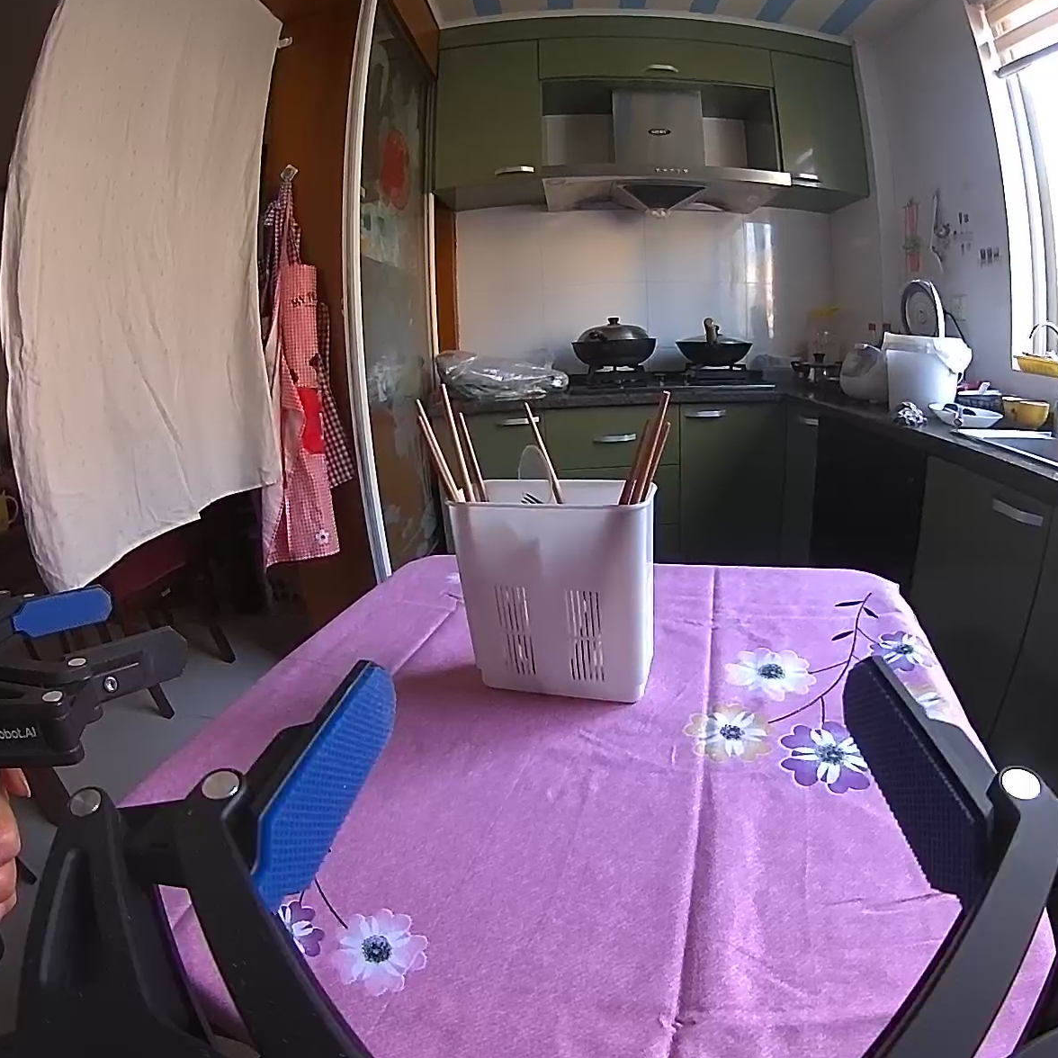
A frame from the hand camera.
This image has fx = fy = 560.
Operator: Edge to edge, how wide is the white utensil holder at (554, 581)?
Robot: Approximately 13.7 centimeters.
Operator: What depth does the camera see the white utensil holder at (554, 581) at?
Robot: Its depth is about 37.5 centimeters.
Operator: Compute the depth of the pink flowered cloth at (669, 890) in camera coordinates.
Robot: The camera is 23.8 centimeters from the pink flowered cloth at (669, 890).
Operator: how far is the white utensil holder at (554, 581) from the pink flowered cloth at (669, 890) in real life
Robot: Just about 21.3 centimeters.
